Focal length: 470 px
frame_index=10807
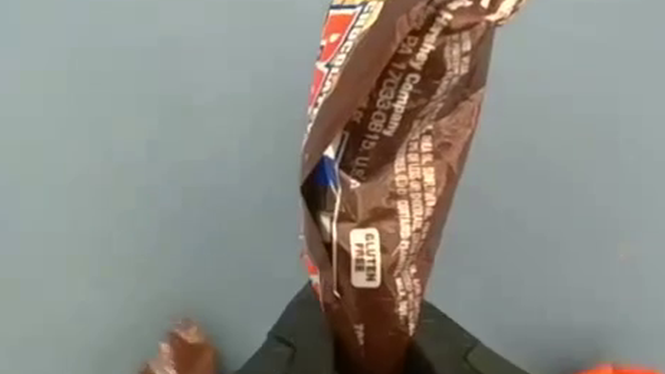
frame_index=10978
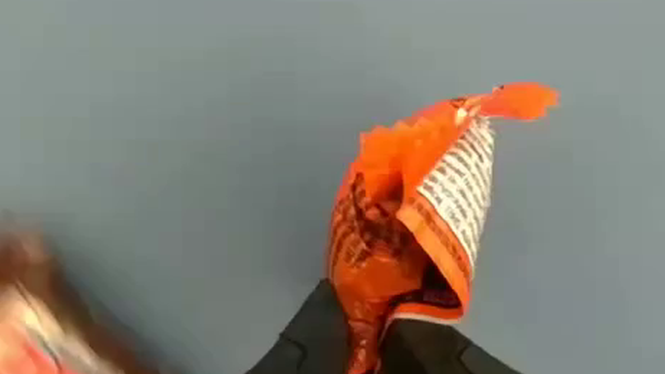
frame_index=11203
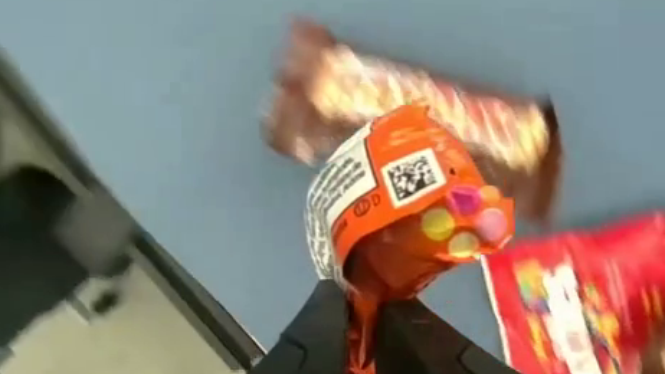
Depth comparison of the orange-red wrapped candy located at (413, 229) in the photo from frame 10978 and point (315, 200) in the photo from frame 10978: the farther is point (315, 200) in the photo from frame 10978.
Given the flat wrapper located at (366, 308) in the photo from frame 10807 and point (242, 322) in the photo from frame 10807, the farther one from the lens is point (242, 322) in the photo from frame 10807.
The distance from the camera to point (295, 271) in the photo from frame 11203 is 18.8 cm.
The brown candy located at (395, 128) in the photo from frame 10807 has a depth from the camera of 7.1 cm.
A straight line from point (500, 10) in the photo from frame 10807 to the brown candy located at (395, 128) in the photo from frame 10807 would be 2.3 cm long.
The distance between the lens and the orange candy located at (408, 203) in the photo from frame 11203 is 7.8 cm.
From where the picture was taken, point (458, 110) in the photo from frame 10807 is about 7.2 cm away.
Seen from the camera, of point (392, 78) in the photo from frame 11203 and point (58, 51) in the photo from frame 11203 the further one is point (58, 51) in the photo from frame 11203.
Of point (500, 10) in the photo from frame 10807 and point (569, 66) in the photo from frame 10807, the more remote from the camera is point (569, 66) in the photo from frame 10807.
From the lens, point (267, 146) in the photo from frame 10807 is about 13.1 cm away.
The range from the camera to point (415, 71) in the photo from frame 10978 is 11.5 cm.
